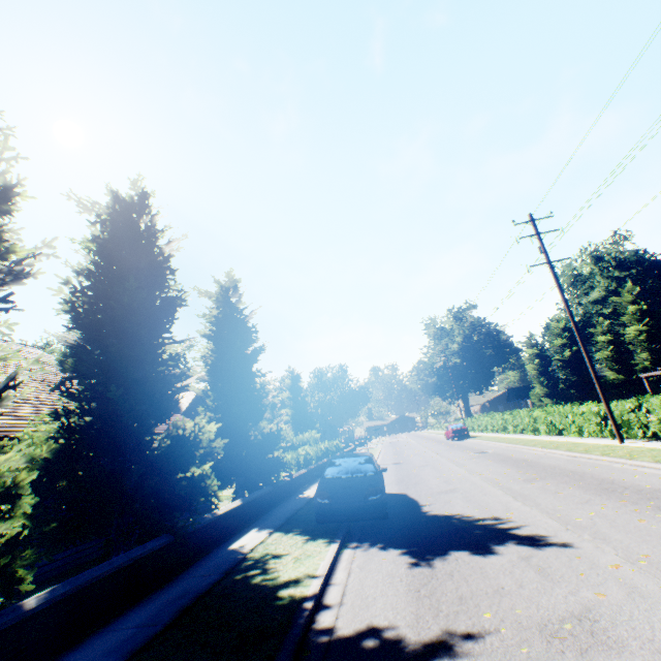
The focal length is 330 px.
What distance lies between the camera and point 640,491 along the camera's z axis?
7656 mm

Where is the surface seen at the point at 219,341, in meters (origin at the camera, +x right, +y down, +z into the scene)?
(-5.14, 0.50, 15.30)

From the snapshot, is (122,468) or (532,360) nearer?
(122,468)

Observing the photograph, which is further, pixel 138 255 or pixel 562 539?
pixel 138 255

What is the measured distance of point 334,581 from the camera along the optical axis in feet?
18.1

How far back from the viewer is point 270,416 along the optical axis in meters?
77.5

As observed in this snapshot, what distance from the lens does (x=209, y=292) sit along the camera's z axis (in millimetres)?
15867

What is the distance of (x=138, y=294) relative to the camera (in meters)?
8.55

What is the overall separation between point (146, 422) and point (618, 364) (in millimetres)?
56158

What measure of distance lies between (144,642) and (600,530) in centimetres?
736

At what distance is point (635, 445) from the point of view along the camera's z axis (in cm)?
1323

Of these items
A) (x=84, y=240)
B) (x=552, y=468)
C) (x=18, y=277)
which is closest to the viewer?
(x=18, y=277)

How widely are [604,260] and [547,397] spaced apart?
1044 inches

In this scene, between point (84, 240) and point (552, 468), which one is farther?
point (552, 468)

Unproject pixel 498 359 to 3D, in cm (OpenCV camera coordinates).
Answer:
(3586, 629, 7062)

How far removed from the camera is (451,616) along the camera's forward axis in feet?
13.2

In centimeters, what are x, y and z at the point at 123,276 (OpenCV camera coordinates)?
(-538, -141, 859)

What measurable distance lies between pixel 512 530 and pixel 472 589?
2.55 m

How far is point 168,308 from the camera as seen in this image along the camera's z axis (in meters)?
9.25

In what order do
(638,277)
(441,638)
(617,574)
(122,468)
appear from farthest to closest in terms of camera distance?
(638,277), (122,468), (617,574), (441,638)

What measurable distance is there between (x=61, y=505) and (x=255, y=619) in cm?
666

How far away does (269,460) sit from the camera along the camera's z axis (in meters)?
13.6

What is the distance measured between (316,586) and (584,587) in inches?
143
